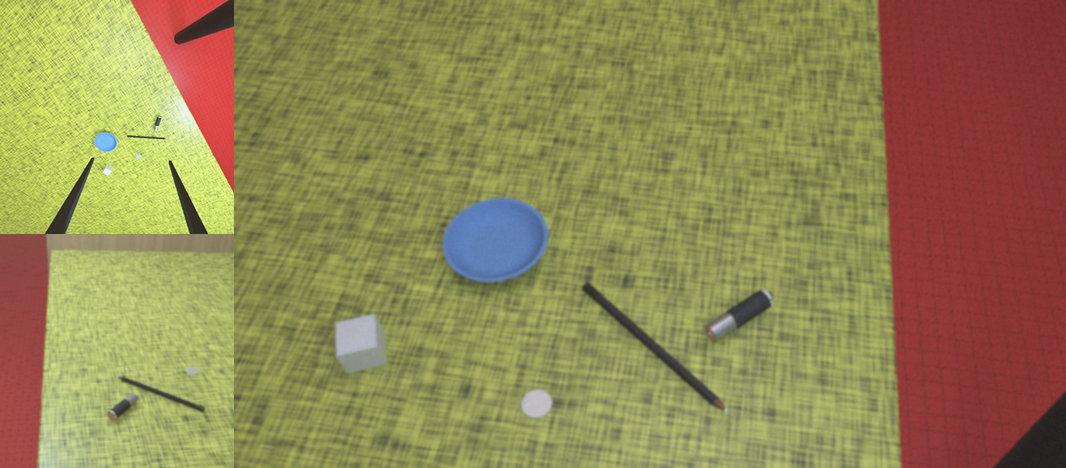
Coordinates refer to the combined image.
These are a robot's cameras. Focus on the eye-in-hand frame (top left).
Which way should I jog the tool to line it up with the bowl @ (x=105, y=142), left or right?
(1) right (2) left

2

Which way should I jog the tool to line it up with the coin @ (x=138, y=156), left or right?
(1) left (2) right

2

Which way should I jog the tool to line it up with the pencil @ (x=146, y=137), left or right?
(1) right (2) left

1

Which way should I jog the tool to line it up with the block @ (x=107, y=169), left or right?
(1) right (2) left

2

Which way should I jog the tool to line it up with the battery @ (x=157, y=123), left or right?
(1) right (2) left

1

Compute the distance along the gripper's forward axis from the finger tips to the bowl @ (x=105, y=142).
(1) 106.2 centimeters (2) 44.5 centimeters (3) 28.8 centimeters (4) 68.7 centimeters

3

